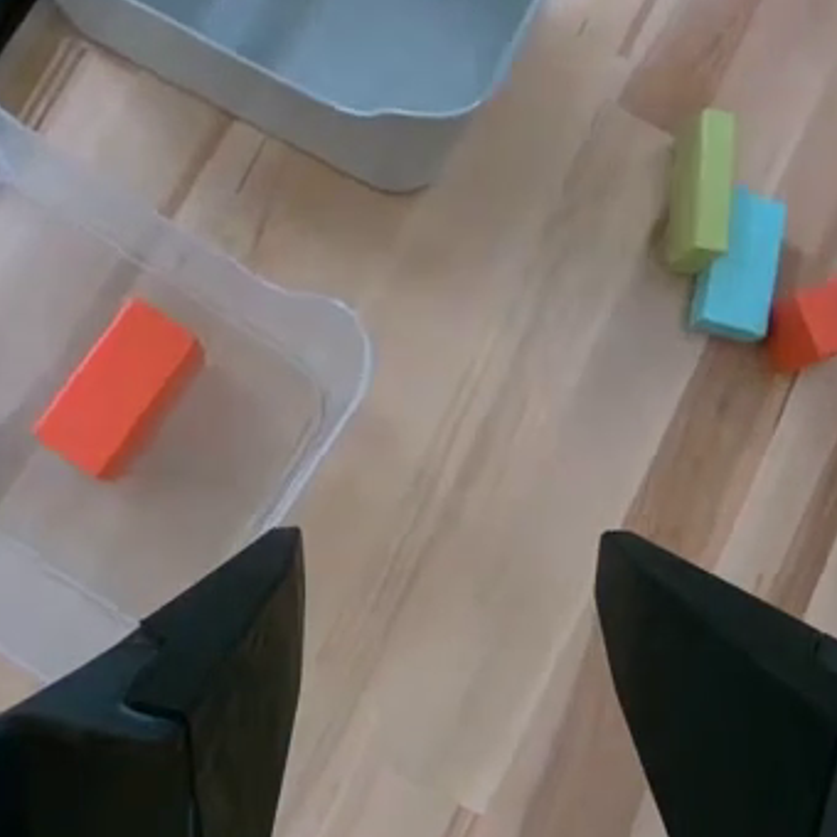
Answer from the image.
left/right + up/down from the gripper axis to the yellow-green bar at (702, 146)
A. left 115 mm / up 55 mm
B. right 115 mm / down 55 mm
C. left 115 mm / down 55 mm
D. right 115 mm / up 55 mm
D. right 115 mm / up 55 mm
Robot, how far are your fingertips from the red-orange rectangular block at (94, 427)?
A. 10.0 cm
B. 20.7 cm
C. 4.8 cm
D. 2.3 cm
B. 20.7 cm
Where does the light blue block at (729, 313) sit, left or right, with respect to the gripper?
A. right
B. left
A. right
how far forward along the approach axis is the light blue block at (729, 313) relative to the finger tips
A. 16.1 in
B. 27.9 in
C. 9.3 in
C. 9.3 in
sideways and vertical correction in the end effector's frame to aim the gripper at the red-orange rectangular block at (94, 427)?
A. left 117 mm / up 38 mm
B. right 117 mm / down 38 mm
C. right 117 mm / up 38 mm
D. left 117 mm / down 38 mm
D. left 117 mm / down 38 mm
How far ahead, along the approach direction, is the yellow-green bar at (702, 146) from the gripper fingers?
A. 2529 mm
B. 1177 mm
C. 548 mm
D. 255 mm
D. 255 mm
